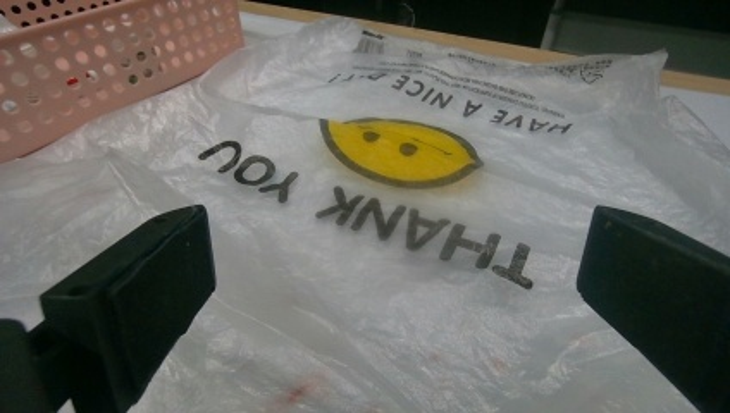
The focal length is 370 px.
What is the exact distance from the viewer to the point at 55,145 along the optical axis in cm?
29.4

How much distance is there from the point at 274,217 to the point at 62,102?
0.214 m

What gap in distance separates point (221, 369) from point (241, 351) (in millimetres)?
11

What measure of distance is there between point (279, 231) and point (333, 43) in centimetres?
23.4

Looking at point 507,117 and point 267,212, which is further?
point 507,117

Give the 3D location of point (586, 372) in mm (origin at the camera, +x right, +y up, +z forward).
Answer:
(90, -67, 150)

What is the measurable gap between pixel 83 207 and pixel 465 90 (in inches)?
11.52

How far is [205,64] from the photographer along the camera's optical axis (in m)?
0.381

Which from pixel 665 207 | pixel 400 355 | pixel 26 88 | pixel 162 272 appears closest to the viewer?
pixel 162 272

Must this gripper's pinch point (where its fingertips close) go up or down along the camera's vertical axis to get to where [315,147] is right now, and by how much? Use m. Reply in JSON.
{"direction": "up", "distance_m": 0.051}

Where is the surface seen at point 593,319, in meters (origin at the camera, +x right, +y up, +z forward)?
(0.102, -0.049, 0.164)

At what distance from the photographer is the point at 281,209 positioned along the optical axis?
22.6cm

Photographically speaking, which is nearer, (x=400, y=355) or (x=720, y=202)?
(x=400, y=355)

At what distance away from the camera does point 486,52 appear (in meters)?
0.425

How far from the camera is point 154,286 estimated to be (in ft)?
0.217

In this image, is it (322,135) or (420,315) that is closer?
(420,315)

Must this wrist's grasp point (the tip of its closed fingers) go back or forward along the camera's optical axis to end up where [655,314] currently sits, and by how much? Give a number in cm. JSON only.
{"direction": "back", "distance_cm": 4.1}

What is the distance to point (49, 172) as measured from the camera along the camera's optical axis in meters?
0.269

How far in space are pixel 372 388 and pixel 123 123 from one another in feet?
0.941

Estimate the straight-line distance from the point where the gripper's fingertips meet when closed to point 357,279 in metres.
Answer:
0.083

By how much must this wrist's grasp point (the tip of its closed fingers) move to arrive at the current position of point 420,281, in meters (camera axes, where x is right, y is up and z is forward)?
(0.019, -0.028, 0.073)

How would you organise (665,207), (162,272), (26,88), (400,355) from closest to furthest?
(162,272) → (400,355) → (665,207) → (26,88)

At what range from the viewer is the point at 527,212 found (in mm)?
214

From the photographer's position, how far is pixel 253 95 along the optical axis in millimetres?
340

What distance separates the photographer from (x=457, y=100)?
30.4 centimetres

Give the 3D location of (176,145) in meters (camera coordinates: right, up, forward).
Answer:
(-0.144, 0.048, 0.287)

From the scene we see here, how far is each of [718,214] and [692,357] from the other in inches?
8.34
